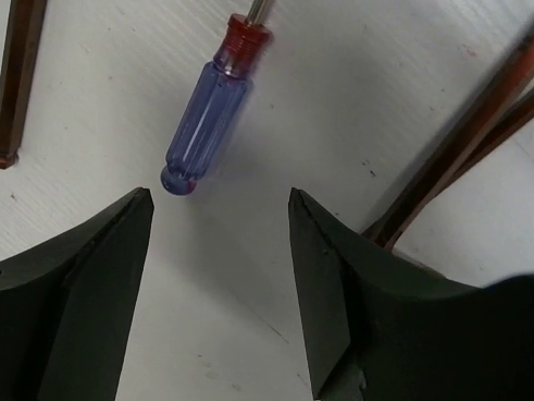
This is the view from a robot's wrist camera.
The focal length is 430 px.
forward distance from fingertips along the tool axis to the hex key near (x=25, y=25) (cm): 6.2
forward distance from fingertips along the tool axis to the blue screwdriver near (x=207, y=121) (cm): 2.5
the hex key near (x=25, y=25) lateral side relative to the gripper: left
